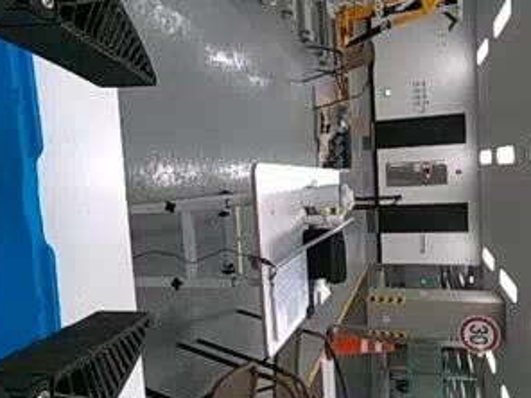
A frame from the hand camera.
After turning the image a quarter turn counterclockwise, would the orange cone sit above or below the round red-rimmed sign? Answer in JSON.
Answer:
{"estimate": "below"}
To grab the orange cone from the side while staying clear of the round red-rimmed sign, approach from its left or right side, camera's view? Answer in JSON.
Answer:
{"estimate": "left"}
